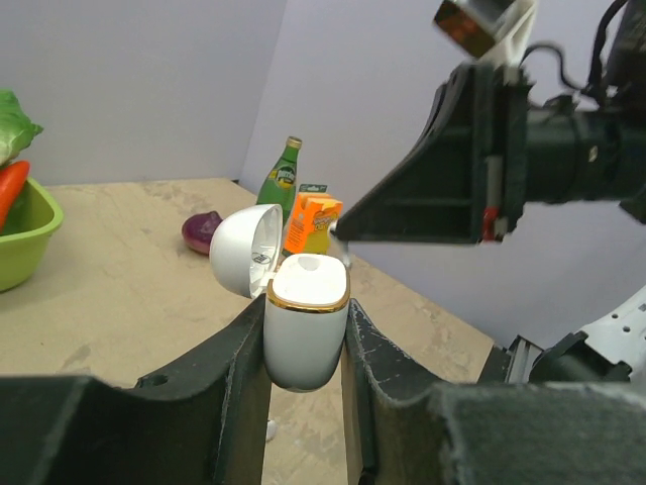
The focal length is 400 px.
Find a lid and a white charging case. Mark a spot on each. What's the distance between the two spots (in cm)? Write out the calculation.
Lid: at (247, 239), depth ≈ 11.9 cm
White charging case: at (308, 290), depth ≈ 11.4 cm
Gap across the image ≈ 2.4 cm
Depth gap = 11.9 - 11.4 = 0.5 cm
Total distance = √(gap across the image² + depth gap²) = √(2.4² + 0.5²) = 2.5 cm
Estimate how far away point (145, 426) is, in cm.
4.3
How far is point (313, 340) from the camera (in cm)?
10.6
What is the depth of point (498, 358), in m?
0.651
